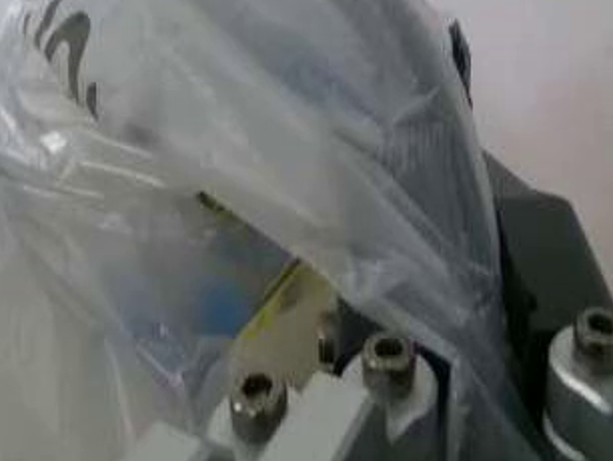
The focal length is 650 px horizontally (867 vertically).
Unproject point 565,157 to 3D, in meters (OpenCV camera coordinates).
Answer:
(0.163, -0.034, 0.394)

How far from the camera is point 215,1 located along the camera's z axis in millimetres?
122

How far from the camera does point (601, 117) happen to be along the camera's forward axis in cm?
38.3

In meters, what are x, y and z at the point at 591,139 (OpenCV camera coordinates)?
(0.177, -0.042, 0.388)

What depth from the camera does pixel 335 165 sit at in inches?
4.11

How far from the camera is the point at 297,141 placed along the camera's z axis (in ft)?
0.349

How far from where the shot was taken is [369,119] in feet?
0.367

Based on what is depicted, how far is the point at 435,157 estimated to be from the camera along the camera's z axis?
110 millimetres

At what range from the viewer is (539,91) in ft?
1.280

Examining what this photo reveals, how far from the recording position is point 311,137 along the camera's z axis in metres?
0.107

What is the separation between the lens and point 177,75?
0.117 m
